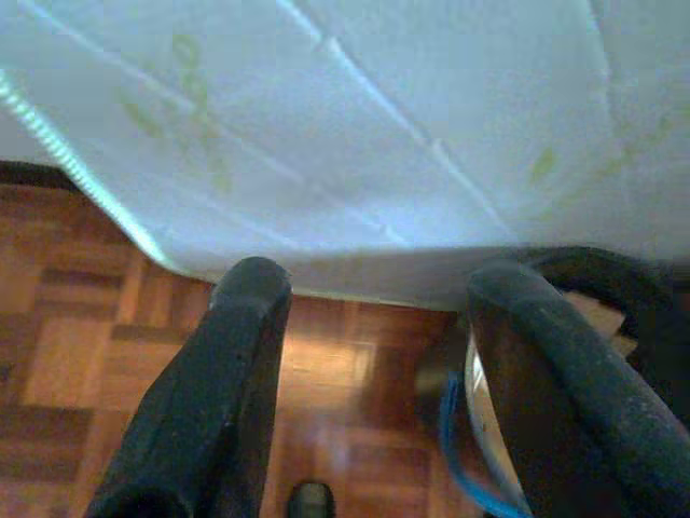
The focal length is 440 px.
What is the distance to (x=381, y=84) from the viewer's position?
0.803 ft

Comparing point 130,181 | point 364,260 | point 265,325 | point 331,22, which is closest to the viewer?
point 265,325

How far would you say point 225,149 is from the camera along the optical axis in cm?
32.7

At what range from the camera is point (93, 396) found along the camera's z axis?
641mm

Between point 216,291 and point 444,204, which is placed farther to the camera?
point 444,204

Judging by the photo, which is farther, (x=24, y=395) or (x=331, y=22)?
(x=24, y=395)

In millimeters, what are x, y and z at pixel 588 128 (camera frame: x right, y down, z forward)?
(147, -80, 266)

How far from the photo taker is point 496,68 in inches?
8.89

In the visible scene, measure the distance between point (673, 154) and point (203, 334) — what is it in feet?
1.079

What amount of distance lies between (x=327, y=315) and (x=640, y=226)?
44.3cm

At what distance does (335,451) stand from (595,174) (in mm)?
523

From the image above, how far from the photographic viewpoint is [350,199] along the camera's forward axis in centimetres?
39.0

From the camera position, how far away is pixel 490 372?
0.095 metres

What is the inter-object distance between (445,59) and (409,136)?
71 mm

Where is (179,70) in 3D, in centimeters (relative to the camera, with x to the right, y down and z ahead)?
(-9.5, -10.8, 24.9)

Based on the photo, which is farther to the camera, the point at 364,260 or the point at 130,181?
the point at 364,260

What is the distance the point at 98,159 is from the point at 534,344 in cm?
38.9

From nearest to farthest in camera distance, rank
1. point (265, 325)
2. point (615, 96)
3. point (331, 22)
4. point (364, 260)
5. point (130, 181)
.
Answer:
point (265, 325), point (331, 22), point (615, 96), point (130, 181), point (364, 260)

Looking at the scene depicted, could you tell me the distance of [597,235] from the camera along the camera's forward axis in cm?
42.3

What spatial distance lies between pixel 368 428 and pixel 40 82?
58.1 centimetres

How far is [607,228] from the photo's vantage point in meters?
0.404

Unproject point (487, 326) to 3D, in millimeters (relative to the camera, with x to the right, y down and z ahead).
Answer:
(30, 14, 92)

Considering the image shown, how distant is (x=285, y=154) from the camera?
327 millimetres
